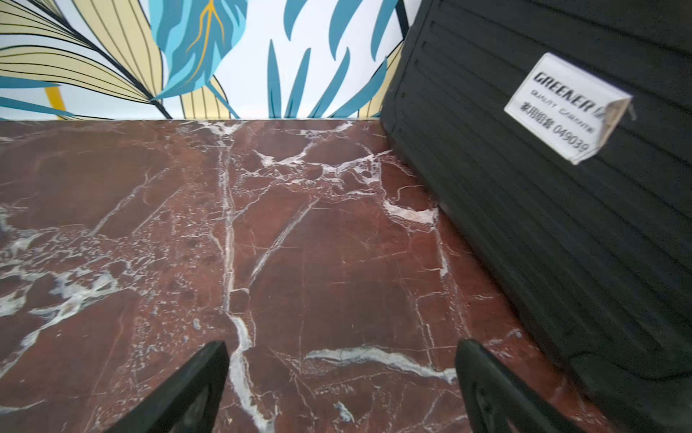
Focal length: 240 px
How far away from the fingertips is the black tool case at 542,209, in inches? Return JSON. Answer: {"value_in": 6.9}
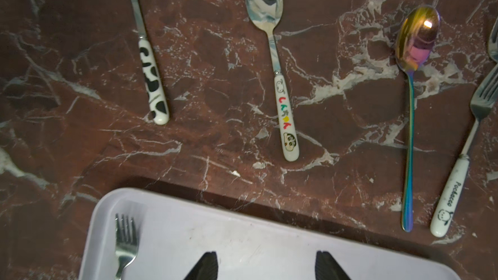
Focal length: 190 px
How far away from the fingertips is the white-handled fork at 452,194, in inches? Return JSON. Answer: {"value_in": 8.5}
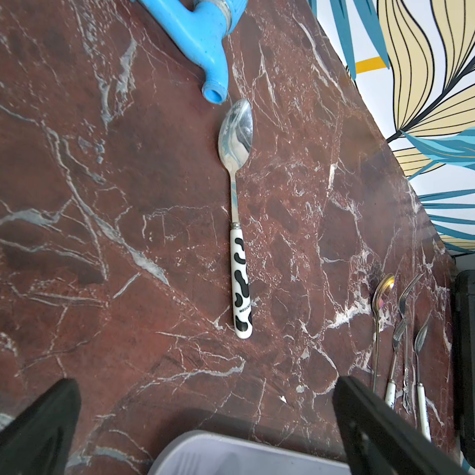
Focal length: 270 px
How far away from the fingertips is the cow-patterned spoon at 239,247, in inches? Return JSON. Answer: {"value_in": 5.3}
